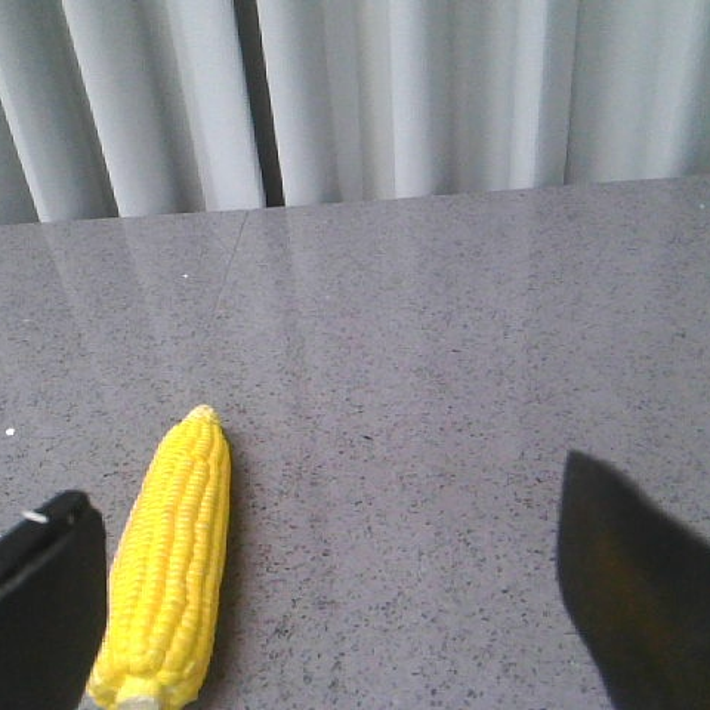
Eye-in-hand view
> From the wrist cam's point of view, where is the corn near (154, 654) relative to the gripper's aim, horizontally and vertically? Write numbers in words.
left: seven centimetres and down: fourteen centimetres
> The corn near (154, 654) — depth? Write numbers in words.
twenty-eight centimetres
